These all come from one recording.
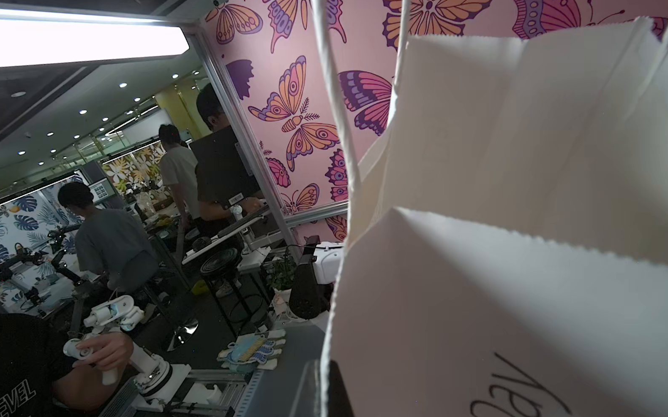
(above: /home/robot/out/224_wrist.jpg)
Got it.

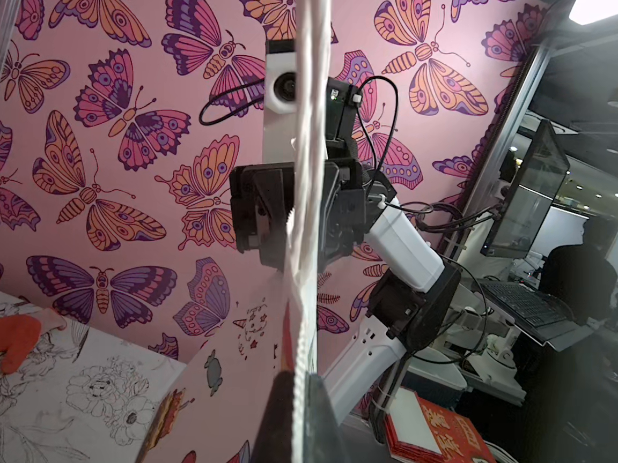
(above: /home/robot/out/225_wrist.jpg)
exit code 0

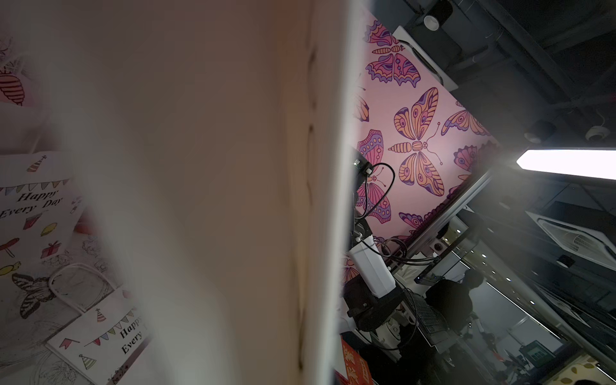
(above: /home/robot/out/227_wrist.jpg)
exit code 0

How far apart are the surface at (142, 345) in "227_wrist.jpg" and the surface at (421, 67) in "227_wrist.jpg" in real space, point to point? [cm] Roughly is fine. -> 99
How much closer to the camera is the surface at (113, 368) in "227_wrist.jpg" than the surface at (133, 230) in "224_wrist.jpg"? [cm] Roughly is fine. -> 200
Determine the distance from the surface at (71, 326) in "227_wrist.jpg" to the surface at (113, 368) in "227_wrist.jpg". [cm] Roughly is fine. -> 11
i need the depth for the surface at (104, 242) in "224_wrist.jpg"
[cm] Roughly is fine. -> 216
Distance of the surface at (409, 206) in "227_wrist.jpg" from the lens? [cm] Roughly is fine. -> 73
